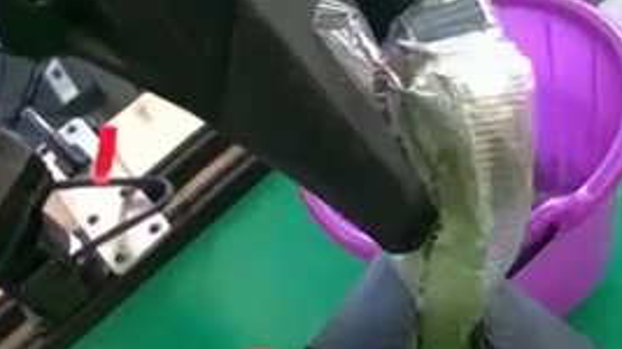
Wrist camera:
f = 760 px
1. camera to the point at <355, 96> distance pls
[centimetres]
Around 9 centimetres.
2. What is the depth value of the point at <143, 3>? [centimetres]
Around 11 centimetres.
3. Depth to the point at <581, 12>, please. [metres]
Around 0.36 metres.
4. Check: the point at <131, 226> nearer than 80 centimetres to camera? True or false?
True.
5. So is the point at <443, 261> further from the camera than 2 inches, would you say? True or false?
True.
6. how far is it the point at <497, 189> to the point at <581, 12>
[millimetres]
Around 304 millimetres.
